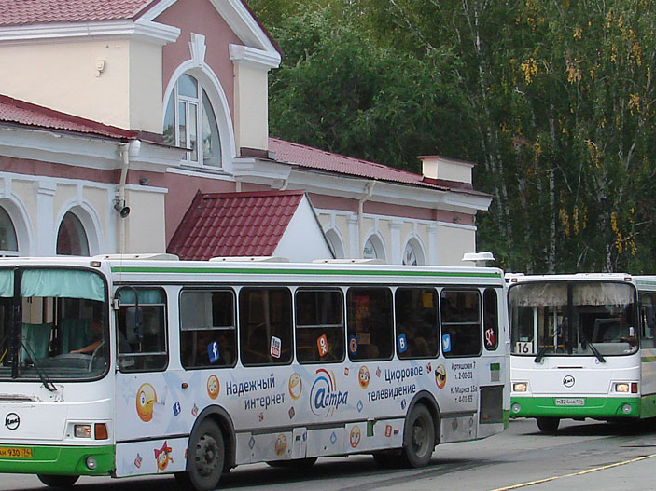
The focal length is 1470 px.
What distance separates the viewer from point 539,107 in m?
56.3

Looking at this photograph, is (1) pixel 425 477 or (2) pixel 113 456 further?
(1) pixel 425 477

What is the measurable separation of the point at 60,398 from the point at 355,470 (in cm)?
557

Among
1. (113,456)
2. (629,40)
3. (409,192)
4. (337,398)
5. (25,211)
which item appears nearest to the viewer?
(113,456)

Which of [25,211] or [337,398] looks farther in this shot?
[25,211]

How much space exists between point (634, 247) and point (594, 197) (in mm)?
2387

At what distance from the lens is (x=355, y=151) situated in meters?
57.3

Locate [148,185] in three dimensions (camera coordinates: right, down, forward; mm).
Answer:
(-3485, -1161, 28516)

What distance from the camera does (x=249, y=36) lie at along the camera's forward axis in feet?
106

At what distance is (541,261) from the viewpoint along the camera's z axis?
5698cm

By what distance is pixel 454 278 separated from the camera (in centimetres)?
1972

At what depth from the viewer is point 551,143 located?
5566cm

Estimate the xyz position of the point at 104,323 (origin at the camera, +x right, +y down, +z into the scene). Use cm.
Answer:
(-224, 79, 1475)

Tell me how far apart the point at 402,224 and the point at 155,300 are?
24939mm

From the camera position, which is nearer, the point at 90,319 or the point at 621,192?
the point at 90,319

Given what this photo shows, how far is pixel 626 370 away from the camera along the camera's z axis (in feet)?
78.6

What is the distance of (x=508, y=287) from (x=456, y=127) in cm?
3314

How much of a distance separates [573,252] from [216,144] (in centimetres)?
2710

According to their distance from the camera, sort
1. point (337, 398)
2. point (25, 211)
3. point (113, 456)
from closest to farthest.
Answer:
point (113, 456) → point (337, 398) → point (25, 211)

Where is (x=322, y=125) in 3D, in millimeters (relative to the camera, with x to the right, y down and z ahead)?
(-222, -4764, 58059)

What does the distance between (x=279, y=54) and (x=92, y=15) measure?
5.69 meters

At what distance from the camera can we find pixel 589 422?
29.7 metres

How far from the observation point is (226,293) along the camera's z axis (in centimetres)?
1615
